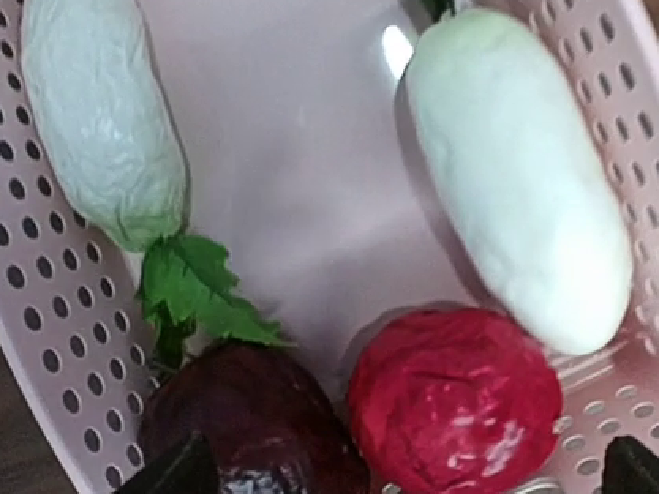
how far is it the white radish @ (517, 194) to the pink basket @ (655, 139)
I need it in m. 0.044
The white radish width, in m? 0.052
